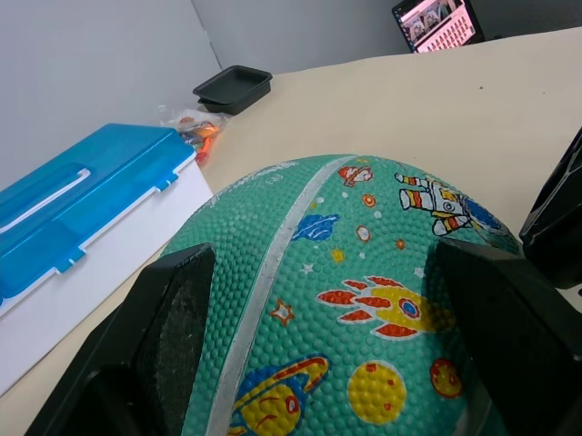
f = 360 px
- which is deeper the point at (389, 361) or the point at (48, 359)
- I think the point at (48, 359).
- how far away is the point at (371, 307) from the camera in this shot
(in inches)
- The point at (371, 307) sits about 3.5 in away.
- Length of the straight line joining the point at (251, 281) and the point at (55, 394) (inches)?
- roughly 1.9 in
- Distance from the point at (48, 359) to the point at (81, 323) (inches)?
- The distance is about 1.6 in.
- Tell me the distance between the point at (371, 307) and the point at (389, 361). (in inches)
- Just about 0.5 in.
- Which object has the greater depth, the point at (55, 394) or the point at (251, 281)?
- It's the point at (251, 281).
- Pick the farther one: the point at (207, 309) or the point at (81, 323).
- The more distant is the point at (81, 323).
